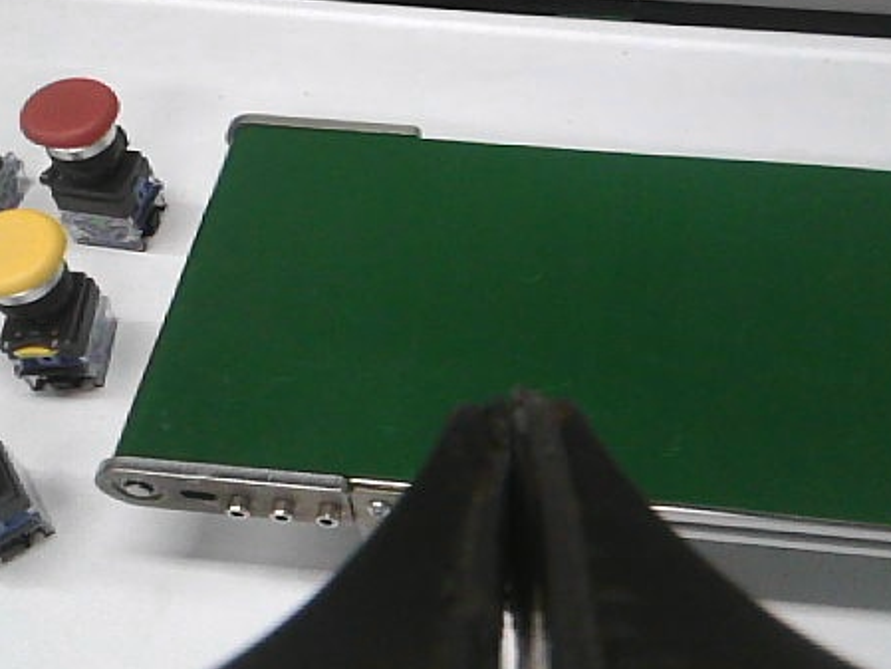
> Which is closer to the manipulator's fingertips, the yellow button @ (12, 253) or the green conveyor belt @ (854, 346)? Return JSON.
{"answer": "green conveyor belt"}
